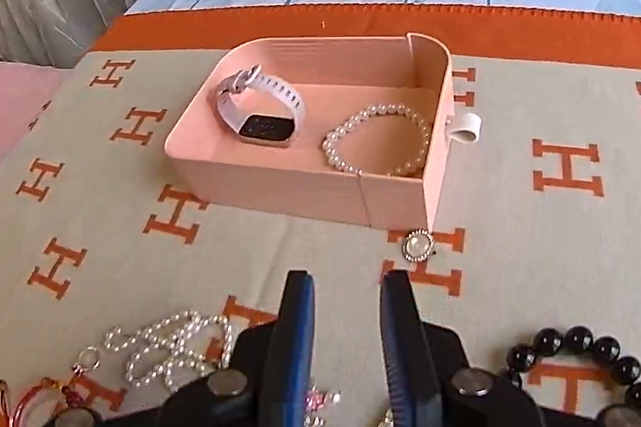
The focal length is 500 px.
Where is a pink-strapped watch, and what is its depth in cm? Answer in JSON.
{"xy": [254, 128], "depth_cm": 37.3}
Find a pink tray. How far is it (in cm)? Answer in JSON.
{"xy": [341, 76], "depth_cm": 39.4}
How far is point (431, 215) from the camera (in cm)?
28.6
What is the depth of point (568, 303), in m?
0.24
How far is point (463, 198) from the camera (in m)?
0.30
